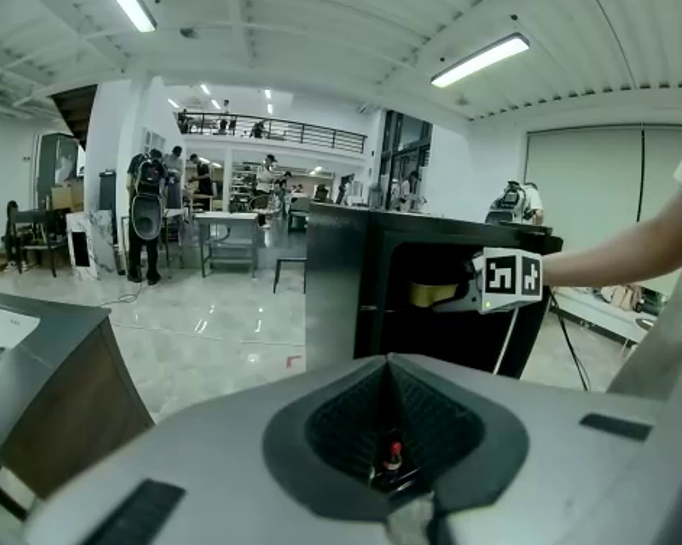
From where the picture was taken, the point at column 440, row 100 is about 8.8 ft away.
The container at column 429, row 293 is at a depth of 1.3 ft.
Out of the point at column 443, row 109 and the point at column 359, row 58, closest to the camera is the point at column 359, row 58.
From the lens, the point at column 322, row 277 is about 1.4 ft away.
